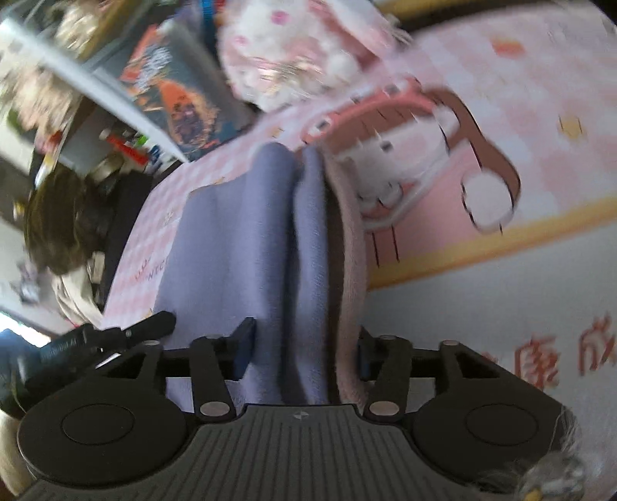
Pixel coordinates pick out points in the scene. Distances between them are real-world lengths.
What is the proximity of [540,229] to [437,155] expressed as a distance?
9.3cm

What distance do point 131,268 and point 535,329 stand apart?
22.59 inches

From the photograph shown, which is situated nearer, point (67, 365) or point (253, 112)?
point (67, 365)

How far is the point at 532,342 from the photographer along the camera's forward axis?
0.101m

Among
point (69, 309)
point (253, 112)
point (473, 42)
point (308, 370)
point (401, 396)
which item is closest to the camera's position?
point (401, 396)

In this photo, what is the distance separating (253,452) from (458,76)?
30.2 cm

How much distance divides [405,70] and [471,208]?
0.198 m

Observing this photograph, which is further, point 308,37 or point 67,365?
point 308,37

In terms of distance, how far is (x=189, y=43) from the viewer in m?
0.322

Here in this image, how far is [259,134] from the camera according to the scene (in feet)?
1.228

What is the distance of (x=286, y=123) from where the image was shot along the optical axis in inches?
13.43

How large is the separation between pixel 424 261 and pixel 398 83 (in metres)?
0.205

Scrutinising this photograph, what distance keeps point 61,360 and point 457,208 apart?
0.277 metres

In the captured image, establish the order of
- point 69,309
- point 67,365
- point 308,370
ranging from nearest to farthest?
1. point 308,370
2. point 67,365
3. point 69,309

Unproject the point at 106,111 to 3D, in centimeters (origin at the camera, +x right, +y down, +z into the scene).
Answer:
(-66.2, -50.1, 72.8)

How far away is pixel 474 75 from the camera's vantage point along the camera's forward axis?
0.617ft

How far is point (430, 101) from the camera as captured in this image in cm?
20.8

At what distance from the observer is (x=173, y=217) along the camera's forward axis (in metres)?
0.437

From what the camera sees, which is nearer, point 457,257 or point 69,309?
point 457,257

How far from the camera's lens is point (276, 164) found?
0.191 meters

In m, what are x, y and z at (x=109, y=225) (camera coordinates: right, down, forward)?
(-0.453, -0.076, 0.577)

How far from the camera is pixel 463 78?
7.70 inches

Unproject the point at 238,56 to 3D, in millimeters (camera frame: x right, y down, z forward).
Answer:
(-79, -263, 303)
